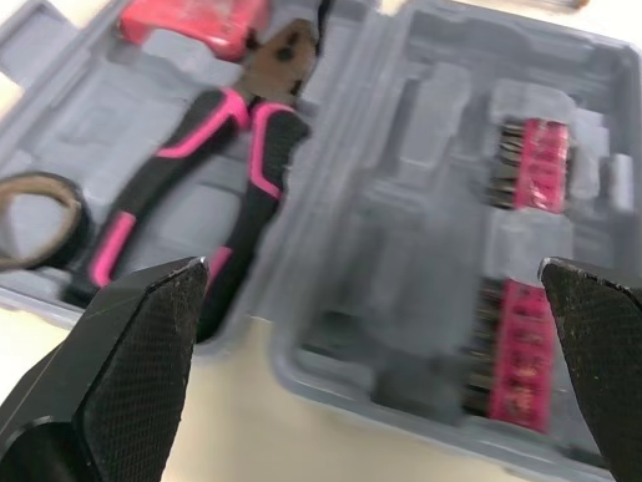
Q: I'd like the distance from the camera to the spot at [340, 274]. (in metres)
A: 0.171m
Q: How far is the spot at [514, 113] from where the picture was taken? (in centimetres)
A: 20.7cm
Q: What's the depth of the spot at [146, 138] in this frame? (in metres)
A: 0.199m
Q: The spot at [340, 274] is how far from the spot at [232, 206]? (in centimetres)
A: 5.1cm
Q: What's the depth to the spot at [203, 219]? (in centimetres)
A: 18.5cm
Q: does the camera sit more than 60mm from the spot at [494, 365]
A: Yes
